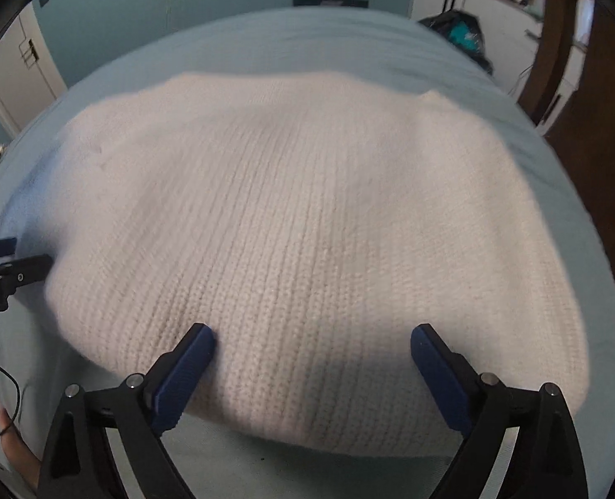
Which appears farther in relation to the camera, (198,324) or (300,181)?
(300,181)

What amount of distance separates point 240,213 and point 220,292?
0.04 meters

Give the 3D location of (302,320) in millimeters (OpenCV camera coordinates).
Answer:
(-2, 29, 103)

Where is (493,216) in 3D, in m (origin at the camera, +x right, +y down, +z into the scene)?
(0.120, -0.022, 0.133)

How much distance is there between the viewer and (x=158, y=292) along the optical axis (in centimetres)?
10.5

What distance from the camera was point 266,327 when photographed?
0.10m

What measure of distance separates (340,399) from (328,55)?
16.08 inches

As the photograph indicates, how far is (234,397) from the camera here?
0.09m

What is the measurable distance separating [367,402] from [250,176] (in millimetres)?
129

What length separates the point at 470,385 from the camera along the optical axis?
59 millimetres

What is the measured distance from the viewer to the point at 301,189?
13.5cm

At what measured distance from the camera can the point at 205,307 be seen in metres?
0.10

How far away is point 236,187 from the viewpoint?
13.6cm

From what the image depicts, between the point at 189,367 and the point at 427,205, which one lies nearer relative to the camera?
the point at 189,367

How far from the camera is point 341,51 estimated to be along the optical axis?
12.24 inches

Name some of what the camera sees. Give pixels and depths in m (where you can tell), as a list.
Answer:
- white door [16, 85]
- pale blue bed [269, 472]
- white knitted jumper [311, 222]: 0.124 m

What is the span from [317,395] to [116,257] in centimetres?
12.3
